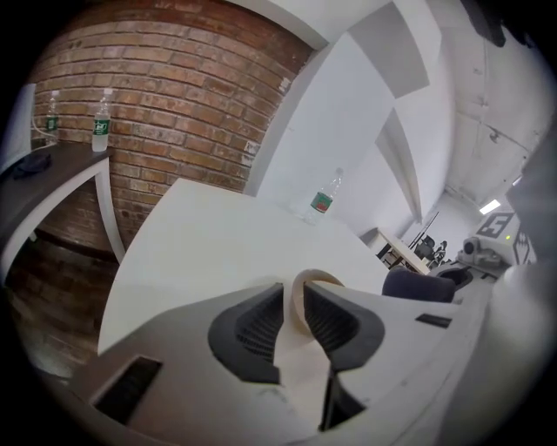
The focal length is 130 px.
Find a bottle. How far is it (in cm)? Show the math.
Pixel: (322, 202)
Endpoints: (309, 223), (340, 168)
Span in pixels = √((340 - 309)² + (223 - 168)²) = 63 px
Actual span ≈ 22.1 cm
Distance from the camera = focal length × actual span / span in pixels = 130 × 22.1 / 63 = 45.6 cm
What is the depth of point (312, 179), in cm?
50.4
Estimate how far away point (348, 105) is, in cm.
36.5
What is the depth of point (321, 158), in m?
0.465
